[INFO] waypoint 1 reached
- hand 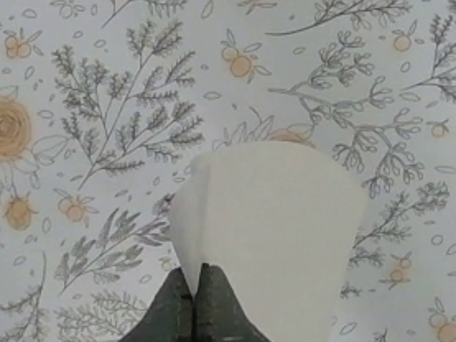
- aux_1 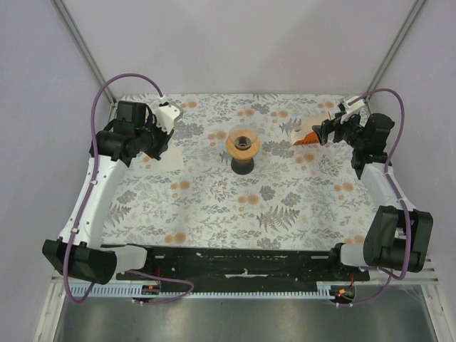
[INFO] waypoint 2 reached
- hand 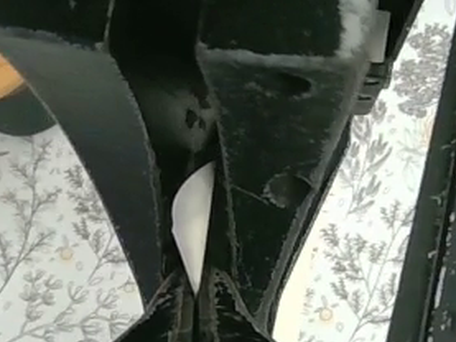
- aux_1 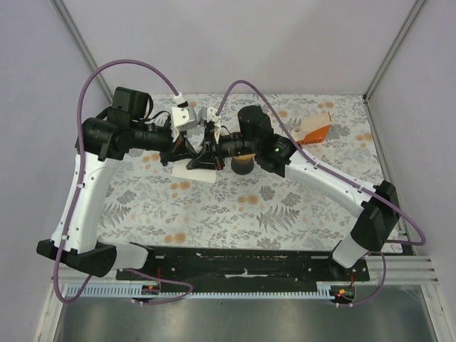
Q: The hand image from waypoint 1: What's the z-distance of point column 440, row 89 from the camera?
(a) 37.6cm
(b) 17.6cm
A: (a)
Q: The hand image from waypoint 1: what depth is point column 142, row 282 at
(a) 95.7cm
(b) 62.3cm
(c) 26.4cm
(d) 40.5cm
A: (d)
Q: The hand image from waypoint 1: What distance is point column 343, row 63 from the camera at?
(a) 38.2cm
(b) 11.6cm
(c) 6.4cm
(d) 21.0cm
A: (a)
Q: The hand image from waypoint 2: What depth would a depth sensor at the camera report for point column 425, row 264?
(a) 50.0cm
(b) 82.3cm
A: (a)
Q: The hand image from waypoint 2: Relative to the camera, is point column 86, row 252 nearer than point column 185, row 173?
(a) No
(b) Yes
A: (a)
